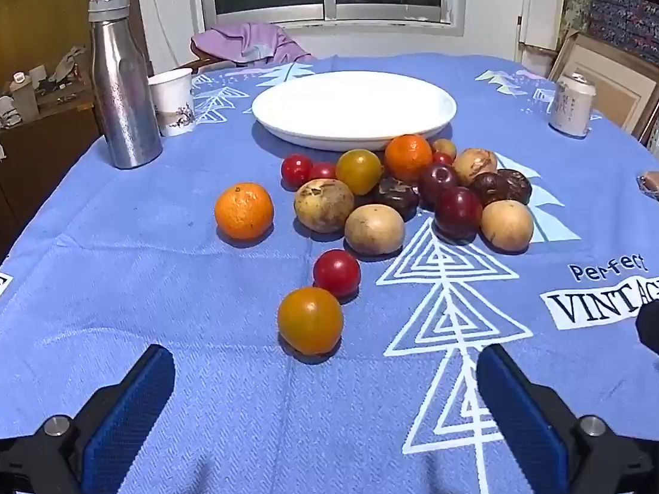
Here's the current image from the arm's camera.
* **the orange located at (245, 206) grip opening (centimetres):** 4.5
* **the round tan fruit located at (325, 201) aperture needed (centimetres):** 4.5
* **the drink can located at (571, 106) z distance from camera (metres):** 0.415
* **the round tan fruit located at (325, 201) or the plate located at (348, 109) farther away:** plate
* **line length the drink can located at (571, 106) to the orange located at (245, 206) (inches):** 18.5
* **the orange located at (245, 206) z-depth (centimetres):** 27.1
